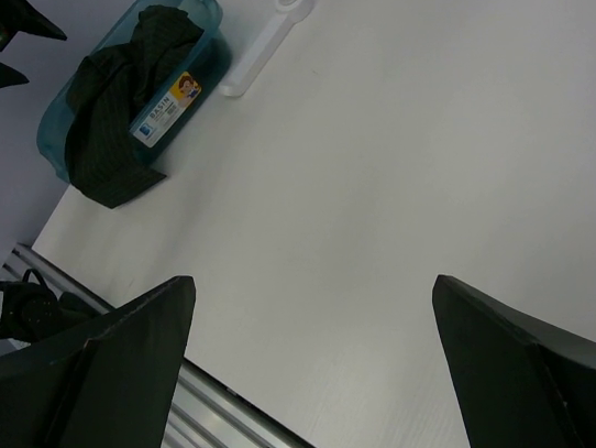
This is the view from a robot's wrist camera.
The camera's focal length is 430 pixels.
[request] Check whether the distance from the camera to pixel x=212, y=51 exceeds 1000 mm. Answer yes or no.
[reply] no
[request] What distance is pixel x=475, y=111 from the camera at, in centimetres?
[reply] 47.7
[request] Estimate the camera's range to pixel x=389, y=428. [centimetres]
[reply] 39.6
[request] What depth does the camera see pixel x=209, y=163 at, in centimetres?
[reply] 64.9
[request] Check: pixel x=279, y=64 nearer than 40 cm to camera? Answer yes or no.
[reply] no
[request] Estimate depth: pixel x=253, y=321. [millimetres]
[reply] 509
